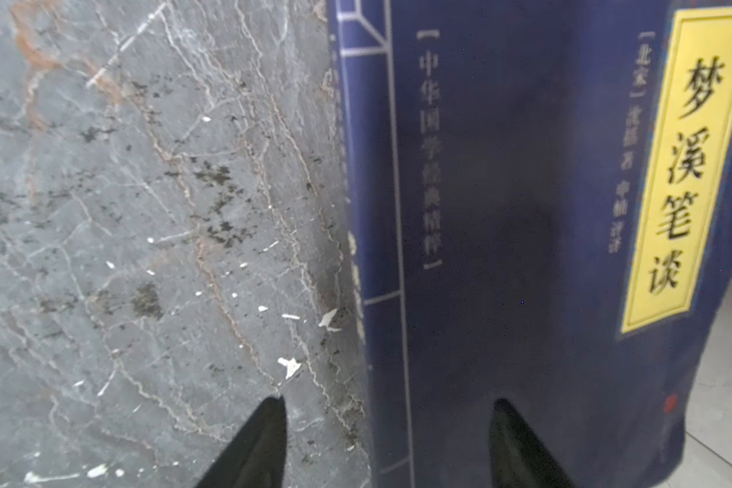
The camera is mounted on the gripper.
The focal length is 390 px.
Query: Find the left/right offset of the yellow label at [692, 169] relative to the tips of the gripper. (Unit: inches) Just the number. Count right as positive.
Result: 3.7
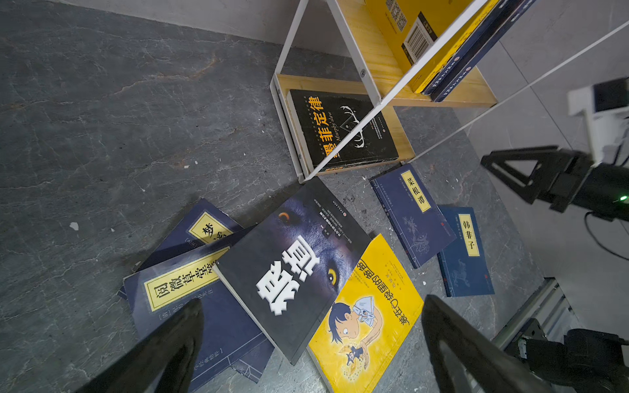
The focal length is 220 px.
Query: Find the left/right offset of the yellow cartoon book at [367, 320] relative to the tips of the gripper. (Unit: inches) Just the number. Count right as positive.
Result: 3.3
